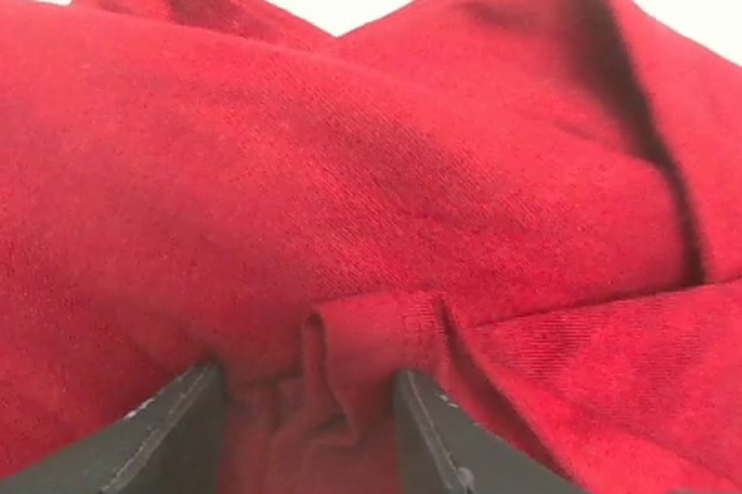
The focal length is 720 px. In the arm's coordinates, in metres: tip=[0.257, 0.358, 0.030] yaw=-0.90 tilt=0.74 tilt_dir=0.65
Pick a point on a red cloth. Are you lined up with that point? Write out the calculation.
Red cloth: pixel (30, 208)
Where the gripper would land if lowered straight down: (305, 389)
Offset right in the picture ≈ -0.053 m
Offset up in the picture ≈ 0.037 m
Picture right, in the arm's axes = (cos(yaw), sin(yaw)) = (cos(-0.90), sin(-0.90)) = (0.622, -0.783)
Picture up, in the arm's axes = (-sin(yaw), cos(yaw)) = (0.783, 0.622)
Move = offset right · picture right + offset up · picture up = -0.053 · (0.622, -0.783) + 0.037 · (0.783, 0.622) = (-0.004, 0.065) m
Target = tip + move = (0.257, 0.358) + (-0.004, 0.065) = (0.253, 0.423) m
Length of the move = √((-0.004)² + 0.065²) = 0.065 m
Lined up (within 0.02 m)? 0.065 ≥ 0.02, so no
